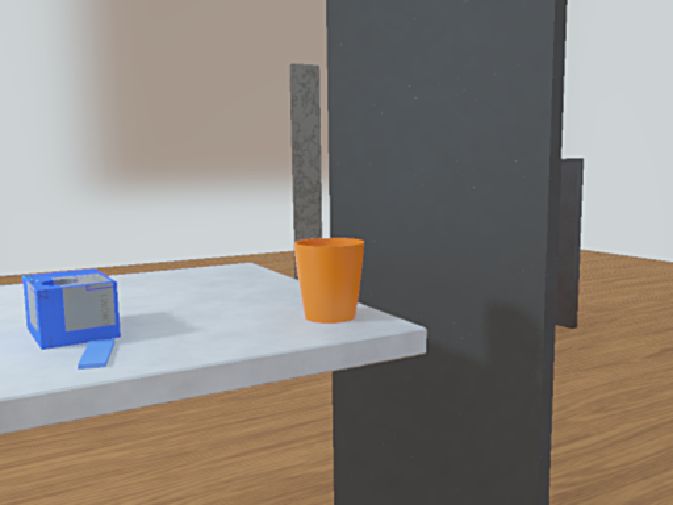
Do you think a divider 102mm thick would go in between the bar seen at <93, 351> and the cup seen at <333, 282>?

yes

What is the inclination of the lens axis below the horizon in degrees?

8 deg

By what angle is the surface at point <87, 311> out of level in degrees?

90 deg

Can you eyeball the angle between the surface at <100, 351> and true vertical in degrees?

89 deg

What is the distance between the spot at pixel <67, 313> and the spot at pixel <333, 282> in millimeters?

277mm

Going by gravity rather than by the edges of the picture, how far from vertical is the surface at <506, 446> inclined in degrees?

0 deg

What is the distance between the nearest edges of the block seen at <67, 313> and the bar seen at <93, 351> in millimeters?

11mm

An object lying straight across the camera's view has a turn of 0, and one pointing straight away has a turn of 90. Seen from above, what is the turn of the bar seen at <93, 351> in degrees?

76 deg

